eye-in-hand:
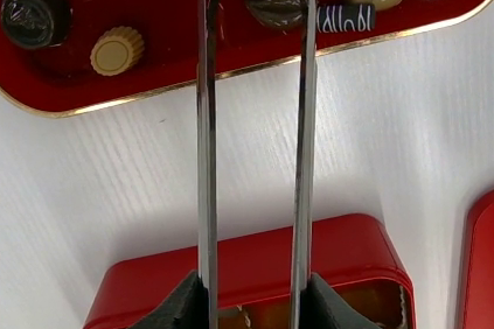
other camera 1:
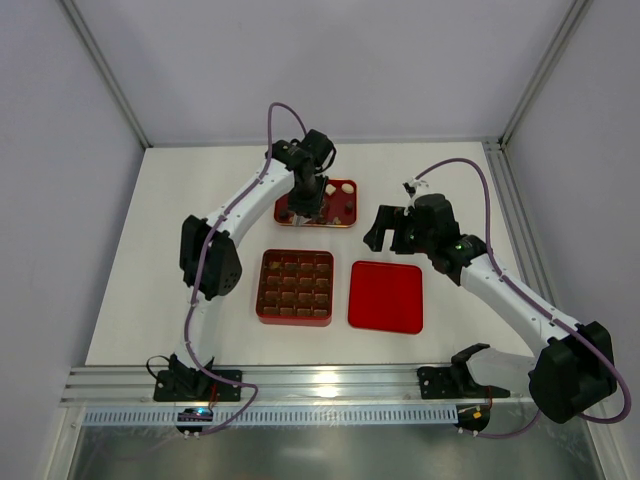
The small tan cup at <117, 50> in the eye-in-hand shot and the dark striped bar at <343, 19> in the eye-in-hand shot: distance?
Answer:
about 10.2 cm
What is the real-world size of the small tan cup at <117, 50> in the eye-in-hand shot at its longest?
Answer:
about 2.6 cm
